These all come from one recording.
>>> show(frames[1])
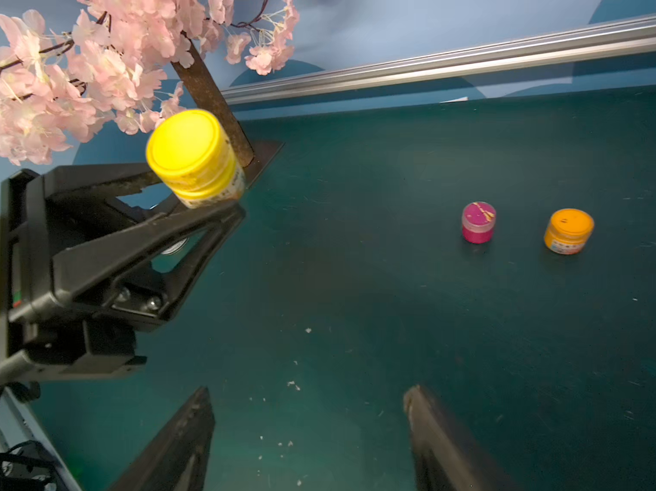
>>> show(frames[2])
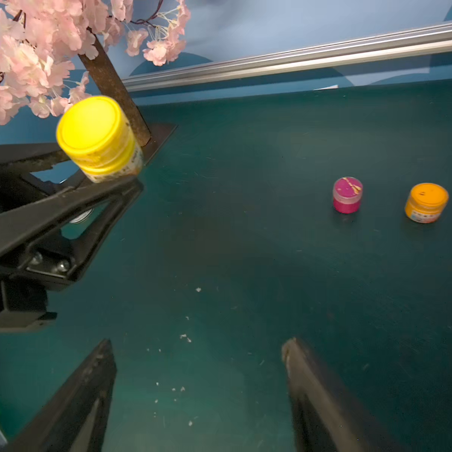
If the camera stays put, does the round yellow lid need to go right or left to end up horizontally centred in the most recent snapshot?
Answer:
left
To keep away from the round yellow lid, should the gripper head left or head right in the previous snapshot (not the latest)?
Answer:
left
